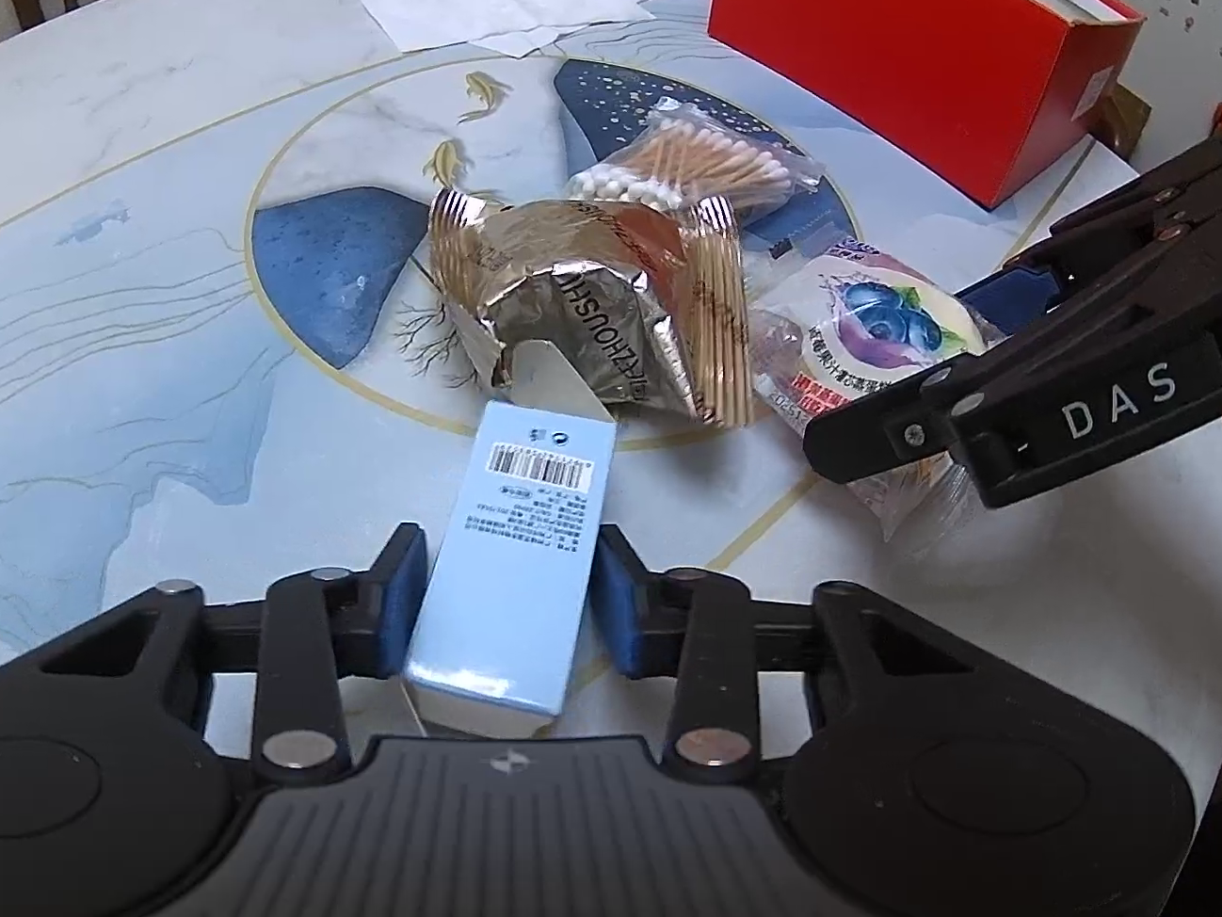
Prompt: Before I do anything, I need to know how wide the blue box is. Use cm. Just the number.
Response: 2.9

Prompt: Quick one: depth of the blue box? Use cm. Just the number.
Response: 13.3

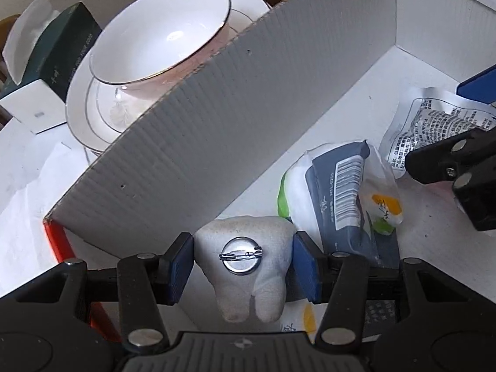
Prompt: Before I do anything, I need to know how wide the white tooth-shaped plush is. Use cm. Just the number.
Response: 4.0

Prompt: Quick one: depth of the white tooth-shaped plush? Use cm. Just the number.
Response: 14.3

